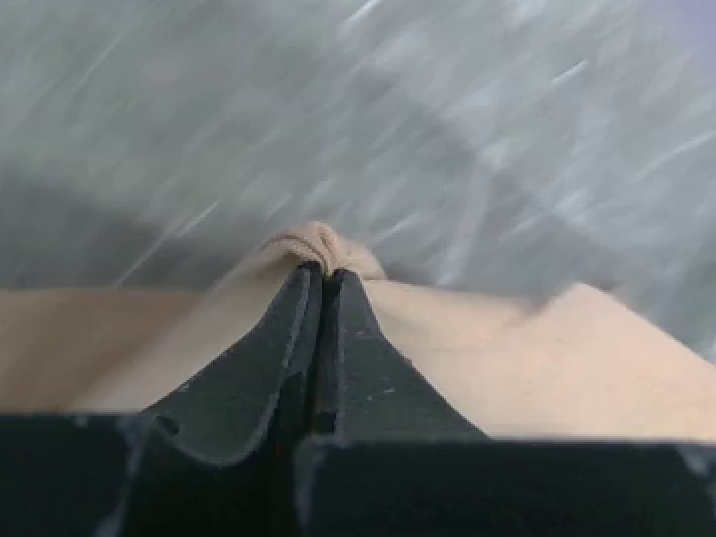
Which is nearer to the camera, would you say: pixel <633, 66> or pixel <104, 189>?

pixel <104, 189>

From the camera's point of view, how much farther is pixel <589, 54> than pixel <148, 114> in millimetres? Digits only.

191

Need to know how much deeper pixel <112, 309> is than pixel <269, 432>. Give it in millimetres. Digits only.

295

So how far away from us is pixel <229, 178> in this picture in millimetres? Digits only.

399

